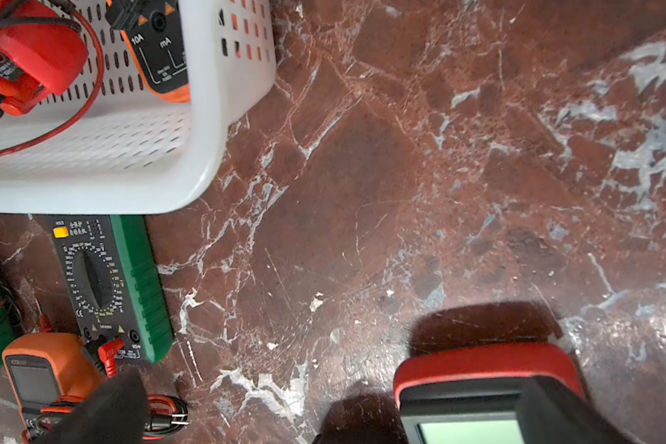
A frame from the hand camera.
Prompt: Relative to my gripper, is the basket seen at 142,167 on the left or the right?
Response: Left!

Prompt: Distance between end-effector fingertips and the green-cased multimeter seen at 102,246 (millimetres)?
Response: approx 256 mm

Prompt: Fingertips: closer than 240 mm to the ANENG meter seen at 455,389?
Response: Yes

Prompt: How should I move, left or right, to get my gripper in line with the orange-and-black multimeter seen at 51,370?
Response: I'm going with left.

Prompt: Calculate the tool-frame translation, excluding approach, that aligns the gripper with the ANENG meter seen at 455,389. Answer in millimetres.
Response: You'd move 61 mm right and 91 mm down.

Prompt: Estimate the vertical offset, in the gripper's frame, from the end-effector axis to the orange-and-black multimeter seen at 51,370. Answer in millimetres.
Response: The gripper should go 195 mm down.

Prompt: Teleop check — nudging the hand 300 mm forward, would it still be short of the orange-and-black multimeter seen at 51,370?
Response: No

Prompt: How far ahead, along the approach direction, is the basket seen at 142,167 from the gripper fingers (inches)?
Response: About 3.1 in.

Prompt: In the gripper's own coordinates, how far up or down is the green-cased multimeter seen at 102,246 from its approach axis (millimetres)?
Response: Go 93 mm down.

